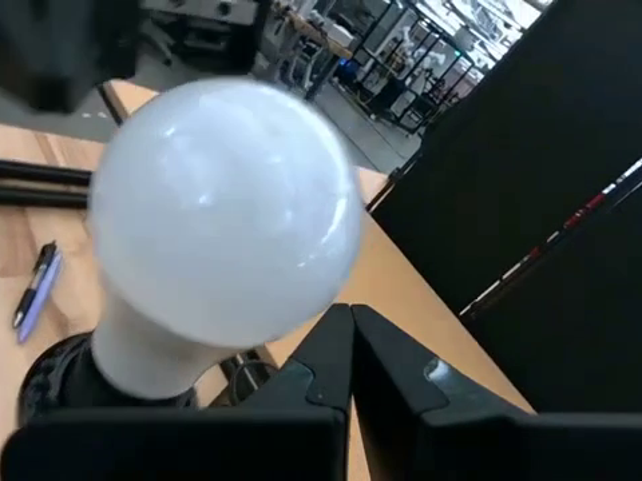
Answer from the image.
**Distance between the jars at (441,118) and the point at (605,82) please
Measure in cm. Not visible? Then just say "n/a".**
n/a

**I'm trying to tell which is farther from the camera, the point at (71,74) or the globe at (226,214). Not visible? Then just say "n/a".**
point at (71,74)

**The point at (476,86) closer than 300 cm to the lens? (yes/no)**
Yes.

